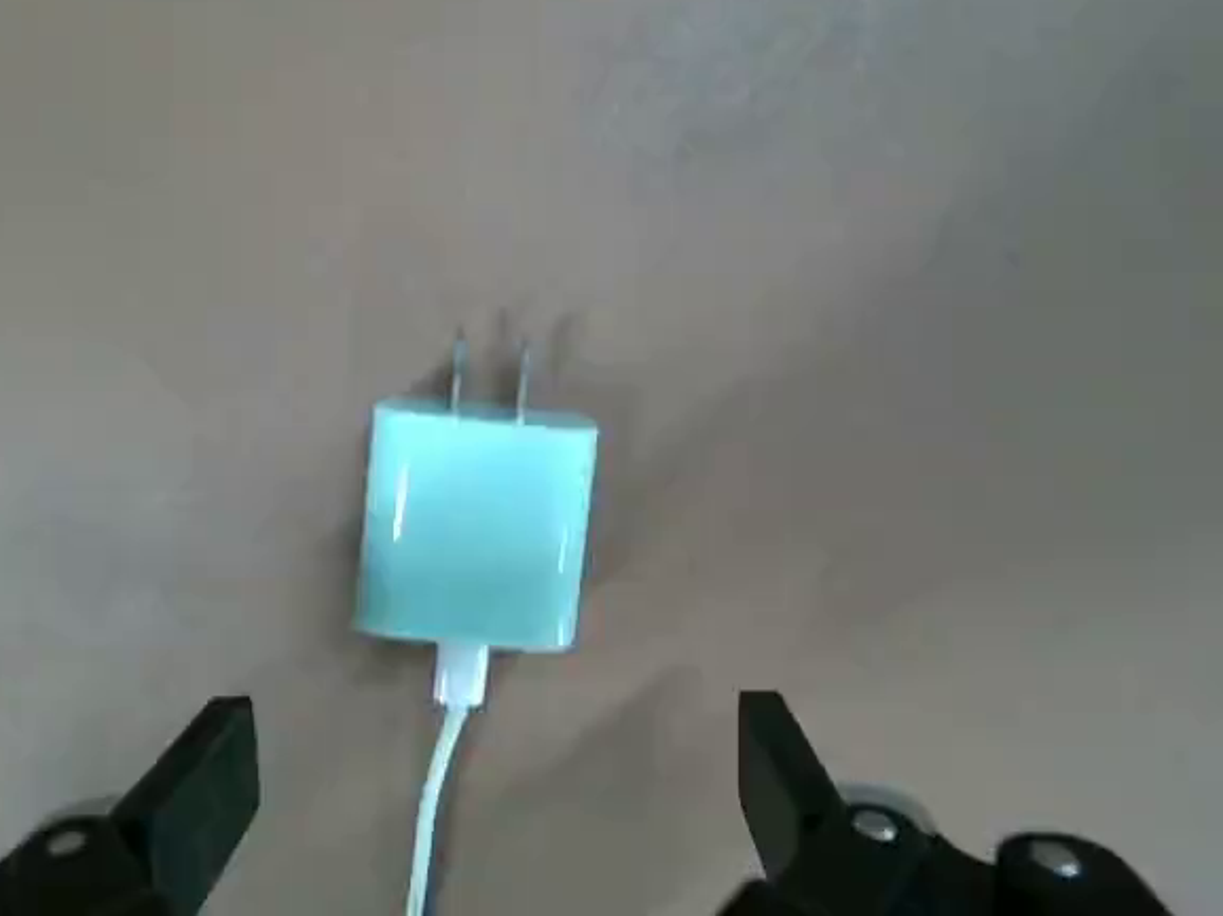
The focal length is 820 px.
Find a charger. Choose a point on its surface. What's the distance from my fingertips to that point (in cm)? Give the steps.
Where the fingertips would meet: pixel (503, 698), depth ≈ 15.6 cm
Charger: pixel (477, 487), depth ≈ 15.0 cm
Forward = object depth - fingertip depth = 15.0 - 15.6 = -0.6 cm
Right of the fingertips ≈ -0.5 cm
Down from the fingertips ≈ -4.1 cm
Total distance = √(forward² + right² + down²) = √((-0.6)² + (-0.5)² + (-4.1)²) = 4.2 cm
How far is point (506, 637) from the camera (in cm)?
15.4
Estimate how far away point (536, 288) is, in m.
0.17
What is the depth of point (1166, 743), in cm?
18.8
